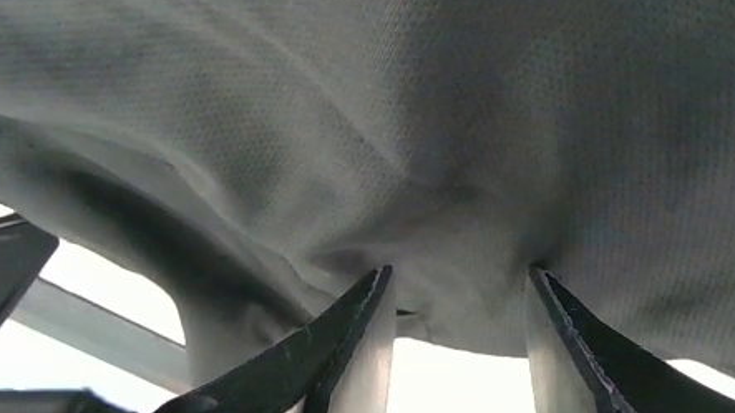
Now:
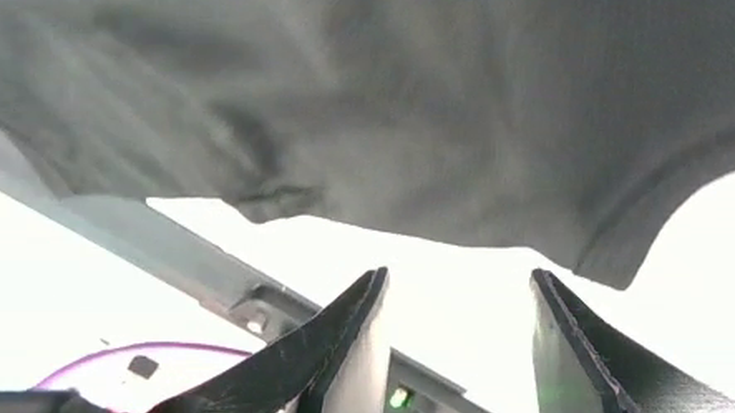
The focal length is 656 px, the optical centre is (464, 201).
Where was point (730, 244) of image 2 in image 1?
hidden
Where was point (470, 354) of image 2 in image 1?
out of view
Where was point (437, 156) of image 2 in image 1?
hidden
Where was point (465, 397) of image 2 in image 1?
out of view
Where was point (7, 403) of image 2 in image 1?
on the gripper
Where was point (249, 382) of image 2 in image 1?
on the gripper
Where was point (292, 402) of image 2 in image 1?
on the gripper
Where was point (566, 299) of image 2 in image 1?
on the gripper
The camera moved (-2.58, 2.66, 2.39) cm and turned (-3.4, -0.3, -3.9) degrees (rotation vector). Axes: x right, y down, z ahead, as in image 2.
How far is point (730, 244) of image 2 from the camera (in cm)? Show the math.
Match in image 1: hidden, so can't triangulate
Depth ~ 17.1 cm
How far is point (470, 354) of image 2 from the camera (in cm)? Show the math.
Match in image 1: out of view, so can't triangulate
Depth ~ 33.2 cm
